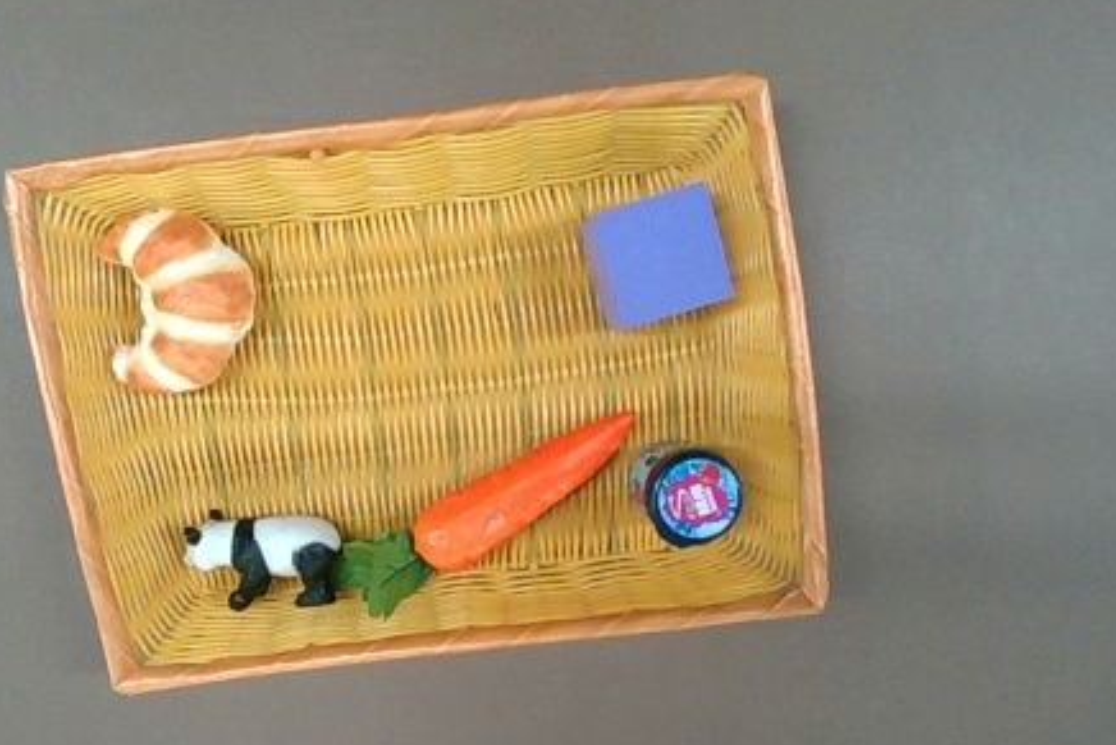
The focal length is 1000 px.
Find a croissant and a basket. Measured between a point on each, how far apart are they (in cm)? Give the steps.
Croissant: at (195, 280), depth ≈ 52.2 cm
Basket: at (428, 341), depth ≈ 57.5 cm
Gap across the image ≈ 12.3 cm
Depth gap = 57.5 - 52.2 = 5.3 cm
Distance = sqrt(gap across the image^2 + depth gap^2) = sqrt(12.3^2 + 5.3^2) = 13.4 cm
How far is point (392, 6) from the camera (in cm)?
55.3
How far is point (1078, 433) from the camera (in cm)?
58.3
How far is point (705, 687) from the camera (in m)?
0.604
